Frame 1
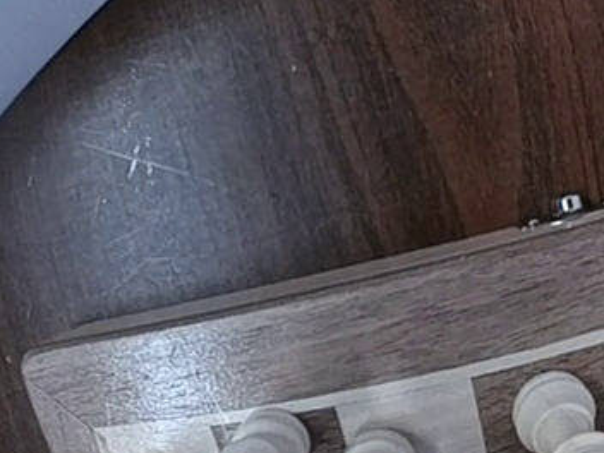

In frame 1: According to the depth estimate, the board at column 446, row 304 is 5in from the camera.
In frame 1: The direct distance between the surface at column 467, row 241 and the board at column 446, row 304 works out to 1in.
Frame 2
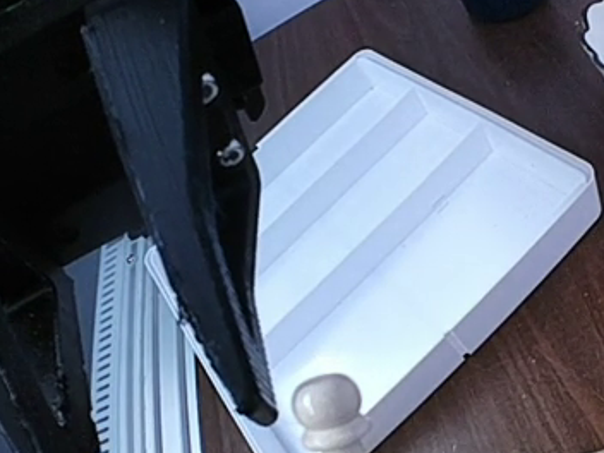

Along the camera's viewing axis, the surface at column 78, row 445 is 4in out.
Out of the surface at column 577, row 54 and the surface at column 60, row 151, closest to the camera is the surface at column 60, row 151.
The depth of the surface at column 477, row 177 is 16in.
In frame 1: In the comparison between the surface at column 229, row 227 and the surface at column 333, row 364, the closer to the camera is the surface at column 333, row 364.
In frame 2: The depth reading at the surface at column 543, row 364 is 13in.
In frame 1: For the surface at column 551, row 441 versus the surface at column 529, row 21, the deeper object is the surface at column 529, row 21.
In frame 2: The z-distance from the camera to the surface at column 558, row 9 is 19in.
